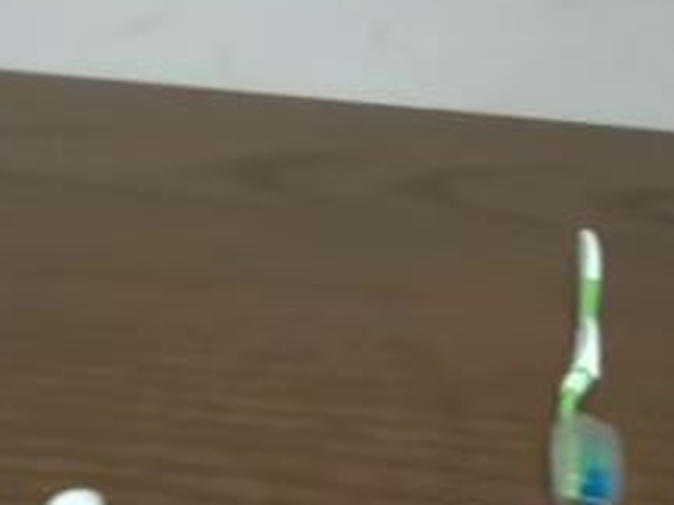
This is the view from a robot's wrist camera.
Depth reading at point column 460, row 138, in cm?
58.8

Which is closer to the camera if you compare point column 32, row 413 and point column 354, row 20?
point column 32, row 413

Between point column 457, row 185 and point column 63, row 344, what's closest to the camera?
point column 63, row 344

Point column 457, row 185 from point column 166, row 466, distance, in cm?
24.7

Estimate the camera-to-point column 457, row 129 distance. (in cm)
59.6

